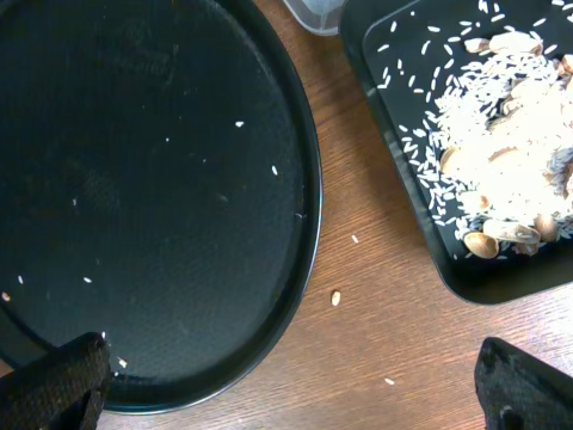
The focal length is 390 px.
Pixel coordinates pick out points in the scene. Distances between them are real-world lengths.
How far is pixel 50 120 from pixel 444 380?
1.177ft

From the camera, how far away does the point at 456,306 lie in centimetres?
25.4

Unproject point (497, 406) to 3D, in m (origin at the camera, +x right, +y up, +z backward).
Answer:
(0.047, -0.043, -0.085)

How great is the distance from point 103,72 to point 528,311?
34.2cm

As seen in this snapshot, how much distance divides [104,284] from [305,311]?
171 mm

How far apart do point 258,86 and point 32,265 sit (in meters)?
0.256

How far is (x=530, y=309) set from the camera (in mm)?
242

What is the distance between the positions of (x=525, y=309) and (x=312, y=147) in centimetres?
17.0

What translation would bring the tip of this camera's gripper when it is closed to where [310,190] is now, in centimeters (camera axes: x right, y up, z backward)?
(1.5, 5.1, -16.2)

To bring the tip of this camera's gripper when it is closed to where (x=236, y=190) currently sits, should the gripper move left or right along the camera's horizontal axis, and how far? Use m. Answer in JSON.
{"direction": "left", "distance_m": 0.036}

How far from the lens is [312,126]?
24.0cm

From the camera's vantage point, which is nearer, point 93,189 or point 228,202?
point 228,202

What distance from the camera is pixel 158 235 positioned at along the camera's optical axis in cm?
30.2

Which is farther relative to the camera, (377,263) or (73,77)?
(73,77)

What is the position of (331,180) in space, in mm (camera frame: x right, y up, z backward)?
(30, 23, -264)

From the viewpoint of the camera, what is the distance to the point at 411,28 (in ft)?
0.768

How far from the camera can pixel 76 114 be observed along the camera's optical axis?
306mm

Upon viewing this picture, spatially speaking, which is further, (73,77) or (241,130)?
(73,77)

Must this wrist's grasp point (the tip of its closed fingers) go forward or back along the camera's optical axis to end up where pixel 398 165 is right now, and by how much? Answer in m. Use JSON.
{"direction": "forward", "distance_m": 0.126}

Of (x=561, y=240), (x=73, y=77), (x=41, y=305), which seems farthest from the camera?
(x=41, y=305)

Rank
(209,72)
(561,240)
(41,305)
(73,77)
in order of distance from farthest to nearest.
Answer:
(41,305) > (73,77) > (209,72) > (561,240)

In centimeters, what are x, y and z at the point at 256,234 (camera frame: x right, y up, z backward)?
(-2.2, -1.4, -28.0)

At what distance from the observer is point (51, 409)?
0.075m

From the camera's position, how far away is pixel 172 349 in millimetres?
314

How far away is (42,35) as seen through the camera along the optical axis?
11.95 inches

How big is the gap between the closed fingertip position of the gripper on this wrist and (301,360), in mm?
208

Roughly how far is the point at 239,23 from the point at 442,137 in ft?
0.500
